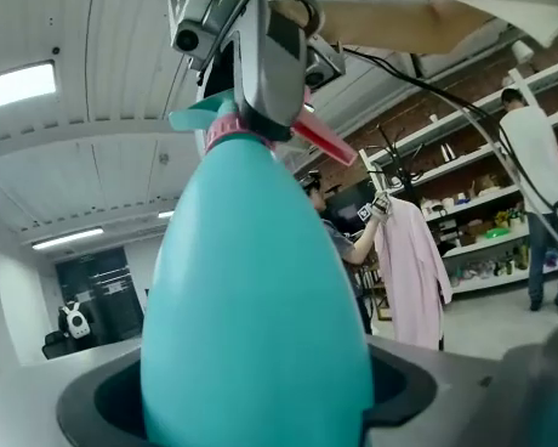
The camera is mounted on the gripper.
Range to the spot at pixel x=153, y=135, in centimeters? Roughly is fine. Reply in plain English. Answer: From where the picture was taken, the spot at pixel x=153, y=135 is about 155 centimeters away.
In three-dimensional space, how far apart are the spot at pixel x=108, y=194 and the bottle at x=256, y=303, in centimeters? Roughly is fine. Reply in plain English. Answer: Measured point to point, the spot at pixel x=108, y=194 and the bottle at x=256, y=303 are 340 centimeters apart.
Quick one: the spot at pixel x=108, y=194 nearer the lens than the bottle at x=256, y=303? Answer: No.
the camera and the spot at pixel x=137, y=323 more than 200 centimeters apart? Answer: Yes.
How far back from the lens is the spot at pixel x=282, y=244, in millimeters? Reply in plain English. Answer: The spot at pixel x=282, y=244 appears at a camera distance of 66 millimeters.
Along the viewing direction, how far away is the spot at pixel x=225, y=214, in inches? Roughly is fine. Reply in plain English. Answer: The spot at pixel x=225, y=214 appears at a camera distance of 3 inches.
